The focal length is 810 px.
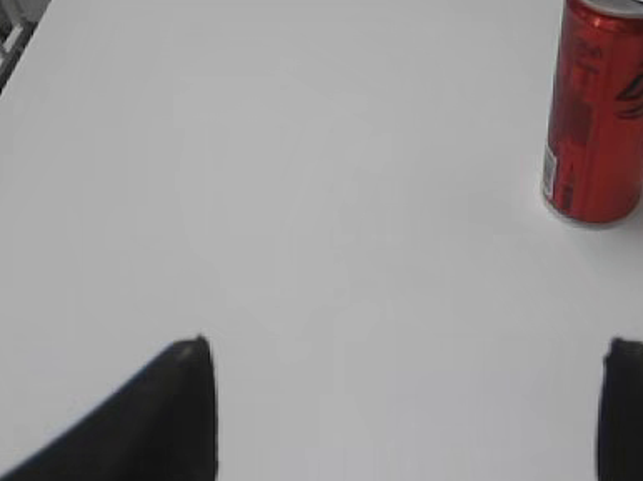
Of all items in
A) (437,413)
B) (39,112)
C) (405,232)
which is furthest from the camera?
(39,112)

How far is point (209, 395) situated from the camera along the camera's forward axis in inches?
4.67

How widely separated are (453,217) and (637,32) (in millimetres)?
160

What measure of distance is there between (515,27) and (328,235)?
24.5 centimetres

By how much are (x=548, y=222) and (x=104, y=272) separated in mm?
252

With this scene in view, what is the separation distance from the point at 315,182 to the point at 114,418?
1.331ft

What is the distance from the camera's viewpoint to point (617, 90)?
0.377 m

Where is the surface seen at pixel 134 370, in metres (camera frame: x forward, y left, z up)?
(0.419, 0.091, -0.063)

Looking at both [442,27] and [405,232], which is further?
[442,27]

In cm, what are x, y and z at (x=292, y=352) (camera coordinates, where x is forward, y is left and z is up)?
(42.1, 1.4, -5.6)

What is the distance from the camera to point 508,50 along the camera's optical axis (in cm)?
57.6

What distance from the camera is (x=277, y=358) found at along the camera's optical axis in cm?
41.8

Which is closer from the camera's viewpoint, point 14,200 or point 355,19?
point 14,200

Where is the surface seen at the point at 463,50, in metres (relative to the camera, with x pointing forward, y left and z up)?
(0.578, -0.103, 0.137)

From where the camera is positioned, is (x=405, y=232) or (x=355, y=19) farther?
(x=355, y=19)

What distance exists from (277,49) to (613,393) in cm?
50.9

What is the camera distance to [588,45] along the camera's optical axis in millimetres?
369

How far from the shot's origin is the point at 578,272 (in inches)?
17.48

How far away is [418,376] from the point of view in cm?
40.7

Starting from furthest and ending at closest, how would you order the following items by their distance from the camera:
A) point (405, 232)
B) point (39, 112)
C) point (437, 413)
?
point (39, 112), point (405, 232), point (437, 413)

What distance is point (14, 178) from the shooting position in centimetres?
51.1

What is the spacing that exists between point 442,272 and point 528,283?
0.156ft

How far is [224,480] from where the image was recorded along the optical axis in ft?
1.243
